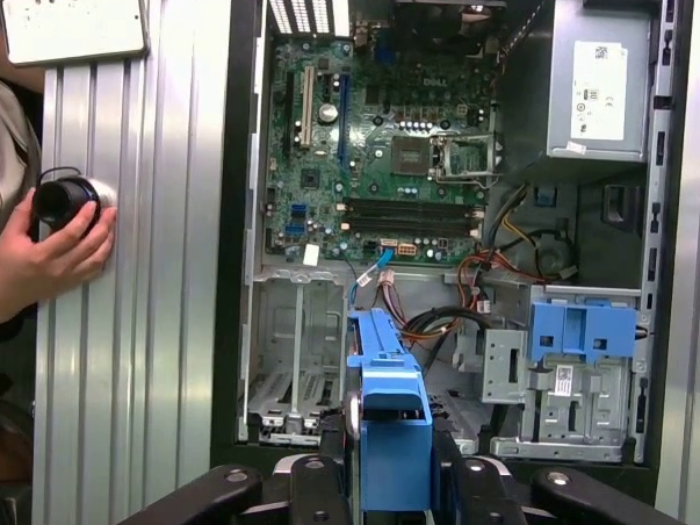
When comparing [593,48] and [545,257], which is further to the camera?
[545,257]

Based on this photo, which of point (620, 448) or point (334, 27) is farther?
point (334, 27)

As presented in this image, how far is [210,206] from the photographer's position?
532mm

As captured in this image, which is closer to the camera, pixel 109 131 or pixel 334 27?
pixel 334 27

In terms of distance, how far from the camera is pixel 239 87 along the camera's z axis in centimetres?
35.7

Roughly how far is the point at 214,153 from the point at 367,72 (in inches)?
7.74

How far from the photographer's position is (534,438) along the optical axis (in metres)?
0.370

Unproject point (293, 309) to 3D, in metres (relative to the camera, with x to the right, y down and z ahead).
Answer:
(-0.065, 0.054, 0.529)

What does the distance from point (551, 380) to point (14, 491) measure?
0.740 m

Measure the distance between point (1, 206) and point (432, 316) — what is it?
0.522 meters

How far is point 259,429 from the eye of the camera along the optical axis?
36.6 centimetres

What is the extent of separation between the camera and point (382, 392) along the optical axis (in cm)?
13.1

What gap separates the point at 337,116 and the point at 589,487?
1.511 feet

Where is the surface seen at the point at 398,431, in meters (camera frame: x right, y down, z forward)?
(0.014, 0.048, 0.131)

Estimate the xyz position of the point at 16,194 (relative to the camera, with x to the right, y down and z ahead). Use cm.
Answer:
(-41.3, -8.4, 56.3)

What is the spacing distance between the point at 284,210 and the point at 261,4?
209mm

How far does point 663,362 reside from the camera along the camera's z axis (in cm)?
35.7

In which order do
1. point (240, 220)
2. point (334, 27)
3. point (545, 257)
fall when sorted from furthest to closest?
1. point (545, 257)
2. point (334, 27)
3. point (240, 220)

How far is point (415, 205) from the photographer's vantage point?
50.7cm

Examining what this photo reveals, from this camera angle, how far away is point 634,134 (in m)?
0.367

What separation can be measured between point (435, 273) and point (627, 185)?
20.6cm

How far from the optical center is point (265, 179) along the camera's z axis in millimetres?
506

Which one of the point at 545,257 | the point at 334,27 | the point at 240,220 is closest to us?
the point at 240,220
